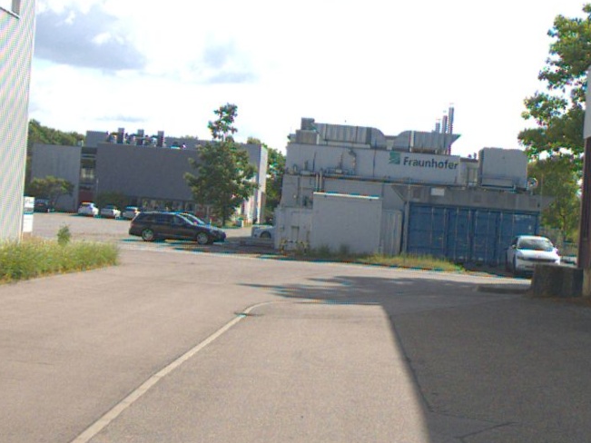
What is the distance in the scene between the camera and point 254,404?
490 inches

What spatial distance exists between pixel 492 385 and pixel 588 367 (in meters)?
3.01

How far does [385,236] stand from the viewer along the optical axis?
224 ft

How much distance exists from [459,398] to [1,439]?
4.83m

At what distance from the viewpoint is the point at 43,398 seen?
1203 centimetres

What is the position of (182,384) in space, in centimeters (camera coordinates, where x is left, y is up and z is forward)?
(104, -144, 1367)

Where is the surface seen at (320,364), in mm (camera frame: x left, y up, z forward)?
(-282, -1498, 16133)

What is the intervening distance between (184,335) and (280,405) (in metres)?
7.14

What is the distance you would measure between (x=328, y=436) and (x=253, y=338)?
9.31m

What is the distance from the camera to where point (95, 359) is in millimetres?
15404

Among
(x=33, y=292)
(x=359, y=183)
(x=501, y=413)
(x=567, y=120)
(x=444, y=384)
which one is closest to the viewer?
(x=501, y=413)

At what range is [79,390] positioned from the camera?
12.7m

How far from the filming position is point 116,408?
11.9m

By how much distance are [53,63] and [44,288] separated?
15562 mm

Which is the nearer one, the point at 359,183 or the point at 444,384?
the point at 444,384

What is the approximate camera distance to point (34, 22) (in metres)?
37.8

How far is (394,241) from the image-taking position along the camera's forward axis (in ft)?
224

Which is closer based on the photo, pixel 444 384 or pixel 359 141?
pixel 444 384

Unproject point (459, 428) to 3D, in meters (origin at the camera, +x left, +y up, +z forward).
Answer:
(-1.29, -1.54, 11.42)

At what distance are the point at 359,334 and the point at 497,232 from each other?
149 ft

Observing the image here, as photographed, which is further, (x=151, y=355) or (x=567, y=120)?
(x=567, y=120)

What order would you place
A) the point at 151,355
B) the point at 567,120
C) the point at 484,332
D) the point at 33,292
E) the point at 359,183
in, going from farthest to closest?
the point at 359,183 → the point at 567,120 → the point at 33,292 → the point at 484,332 → the point at 151,355

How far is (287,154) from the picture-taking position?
238ft
